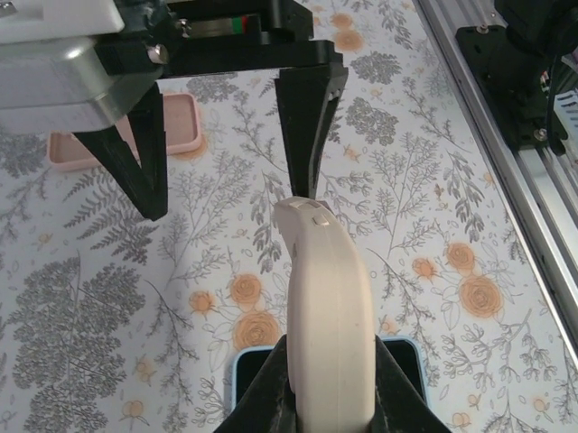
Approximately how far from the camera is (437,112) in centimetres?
44.6

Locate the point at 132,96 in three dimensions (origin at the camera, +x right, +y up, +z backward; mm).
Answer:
(-49, 38, -128)

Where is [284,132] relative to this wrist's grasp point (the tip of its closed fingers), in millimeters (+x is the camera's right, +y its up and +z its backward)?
(-12, 71, -78)

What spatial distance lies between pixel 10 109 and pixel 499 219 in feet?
1.291

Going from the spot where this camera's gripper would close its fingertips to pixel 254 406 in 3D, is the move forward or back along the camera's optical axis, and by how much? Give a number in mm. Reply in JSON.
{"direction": "back", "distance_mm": 34}

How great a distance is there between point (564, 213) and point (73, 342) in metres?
0.473

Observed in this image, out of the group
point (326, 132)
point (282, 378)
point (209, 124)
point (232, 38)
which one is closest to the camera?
point (282, 378)

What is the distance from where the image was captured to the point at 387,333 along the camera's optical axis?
1.081ft

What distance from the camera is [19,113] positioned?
124mm

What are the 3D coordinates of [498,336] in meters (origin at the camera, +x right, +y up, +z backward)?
(0.183, -0.105, -0.326)

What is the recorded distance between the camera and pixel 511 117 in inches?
16.78

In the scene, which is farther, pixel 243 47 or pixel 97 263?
pixel 97 263

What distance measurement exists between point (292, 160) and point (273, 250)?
197mm

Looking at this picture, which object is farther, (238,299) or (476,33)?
(476,33)

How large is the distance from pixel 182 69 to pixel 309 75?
0.174ft

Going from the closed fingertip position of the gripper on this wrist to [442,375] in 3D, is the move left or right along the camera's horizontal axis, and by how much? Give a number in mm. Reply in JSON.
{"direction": "right", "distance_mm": 117}

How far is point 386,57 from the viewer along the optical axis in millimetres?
490

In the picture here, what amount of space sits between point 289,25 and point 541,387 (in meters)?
0.337

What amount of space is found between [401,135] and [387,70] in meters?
0.104

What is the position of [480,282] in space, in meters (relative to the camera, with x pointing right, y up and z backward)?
(0.178, -0.062, -0.349)

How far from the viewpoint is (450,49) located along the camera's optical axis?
0.494 meters

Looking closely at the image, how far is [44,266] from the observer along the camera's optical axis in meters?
0.366

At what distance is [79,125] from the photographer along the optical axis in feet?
0.402

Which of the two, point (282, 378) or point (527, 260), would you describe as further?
point (527, 260)

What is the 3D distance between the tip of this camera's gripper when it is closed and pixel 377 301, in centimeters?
26.1

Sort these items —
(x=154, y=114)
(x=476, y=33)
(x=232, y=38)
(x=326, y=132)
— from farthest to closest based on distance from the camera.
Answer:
(x=476, y=33) > (x=154, y=114) > (x=326, y=132) > (x=232, y=38)

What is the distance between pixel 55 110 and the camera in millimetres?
120
